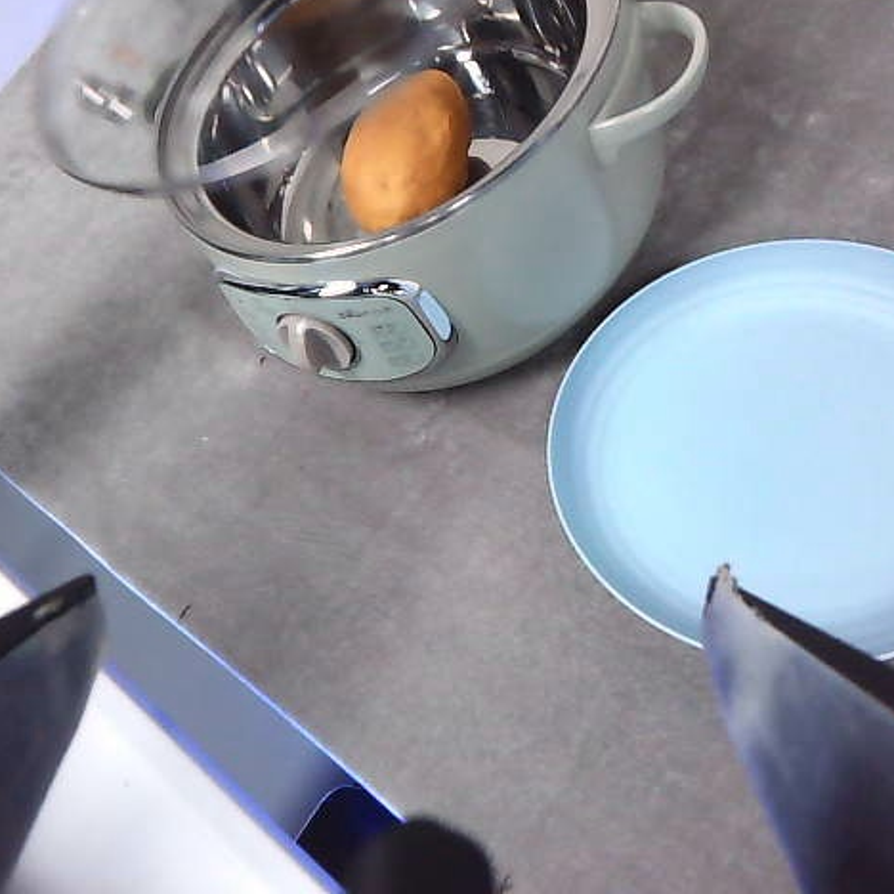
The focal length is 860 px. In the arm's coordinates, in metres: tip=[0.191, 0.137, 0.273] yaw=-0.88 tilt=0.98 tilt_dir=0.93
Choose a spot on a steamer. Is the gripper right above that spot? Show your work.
Steamer: pixel (526, 235)
Going straight down, the gripper lands at: (615, 833)
Error right in the picture ≈ 0.003 m
Error up in the picture ≈ 0.222 m
Picture right, in the arm's axes = (cos(yaw), sin(yaw)) = (cos(-0.88), sin(-0.88)) = (0.637, -0.771)
Picture up, in the arm's axes = (-sin(yaw), cos(yaw)) = (0.771, 0.637)
Move = error right × picture right + error up × picture up = 0.003 × (0.637, -0.771) + 0.222 × (0.771, 0.637) = (0.173, 0.139) m
New position = tip + move = (0.191, 0.137) + (0.173, 0.139) = (0.364, 0.276) m
Length of the move = √(0.173² + 0.139²) = 0.222 m
Lined up (within 0.02 m)? 0.222 ≥ 0.02, so no
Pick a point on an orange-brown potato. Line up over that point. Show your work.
Orange-brown potato: pixel (405, 149)
Going straight down, the gripper lands at: (615, 833)
Error right in the picture ≈ -0.051 m
Error up in the picture ≈ 0.296 m
Picture right, in the arm's axes = (cos(yaw), sin(yaw)) = (cos(-0.88), sin(-0.88)) = (0.637, -0.771)
Picture up, in the arm's axes = (-sin(yaw), cos(yaw)) = (0.771, 0.637)
Move = error right × picture right + error up × picture up = -0.051 × (0.637, -0.771) + 0.296 × (0.771, 0.637) = (0.196, 0.228) m
New position = tip + move = (0.191, 0.137) + (0.196, 0.228) = (0.387, 0.365) m
Length of the move = √(0.196² + 0.228²) = 0.301 m
Lined up before moving (within 0.02 m)? 0.301 ≥ 0.02, so no
